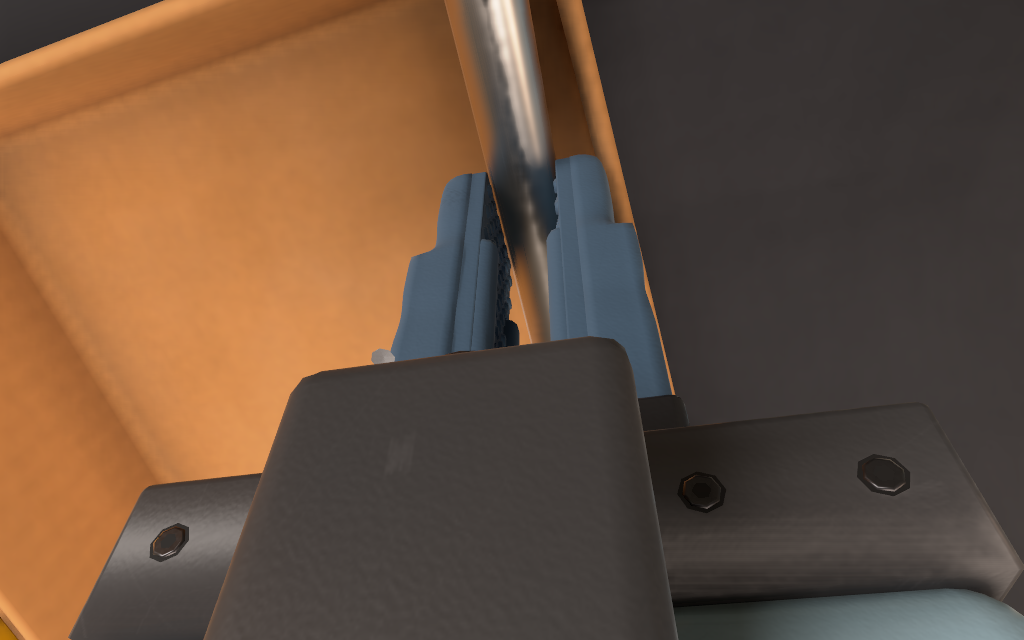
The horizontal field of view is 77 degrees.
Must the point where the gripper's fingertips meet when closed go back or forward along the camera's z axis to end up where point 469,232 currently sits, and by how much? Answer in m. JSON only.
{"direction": "back", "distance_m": 0.026}

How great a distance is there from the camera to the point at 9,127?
221 millimetres

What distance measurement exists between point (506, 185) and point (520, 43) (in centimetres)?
3.1

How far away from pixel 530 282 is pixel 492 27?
0.204 ft

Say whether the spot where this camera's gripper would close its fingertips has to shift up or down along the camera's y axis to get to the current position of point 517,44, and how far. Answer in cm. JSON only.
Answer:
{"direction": "up", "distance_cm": 2.8}

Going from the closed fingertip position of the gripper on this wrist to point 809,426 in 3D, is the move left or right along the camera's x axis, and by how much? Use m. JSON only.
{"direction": "right", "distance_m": 0.028}

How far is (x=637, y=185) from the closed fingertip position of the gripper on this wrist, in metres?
0.095

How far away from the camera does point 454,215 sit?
135 millimetres

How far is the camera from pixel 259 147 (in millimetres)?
238

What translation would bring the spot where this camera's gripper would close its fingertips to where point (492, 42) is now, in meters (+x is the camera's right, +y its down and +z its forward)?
(-0.008, -0.027, -0.033)

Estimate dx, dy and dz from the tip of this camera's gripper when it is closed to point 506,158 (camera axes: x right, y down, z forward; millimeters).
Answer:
(-6, -9, -17)

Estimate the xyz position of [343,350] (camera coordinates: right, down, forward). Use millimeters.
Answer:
(-70, 13, 270)

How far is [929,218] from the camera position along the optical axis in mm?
234

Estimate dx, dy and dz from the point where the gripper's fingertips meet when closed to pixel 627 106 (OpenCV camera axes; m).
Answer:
(0.036, -0.050, 0.071)

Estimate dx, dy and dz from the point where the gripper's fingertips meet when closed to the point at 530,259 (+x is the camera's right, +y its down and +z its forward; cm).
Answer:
(0.0, 1.1, 0.1)

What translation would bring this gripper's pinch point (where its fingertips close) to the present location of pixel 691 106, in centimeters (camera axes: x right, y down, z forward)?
(5.8, -4.9, 6.9)

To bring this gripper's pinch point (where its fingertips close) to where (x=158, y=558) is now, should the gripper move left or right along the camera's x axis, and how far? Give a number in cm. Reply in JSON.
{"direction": "left", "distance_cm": 4.5}

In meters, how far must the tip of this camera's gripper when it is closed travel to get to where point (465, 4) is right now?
0.051

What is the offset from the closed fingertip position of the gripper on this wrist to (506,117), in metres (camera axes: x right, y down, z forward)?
(-0.006, -0.016, -0.023)
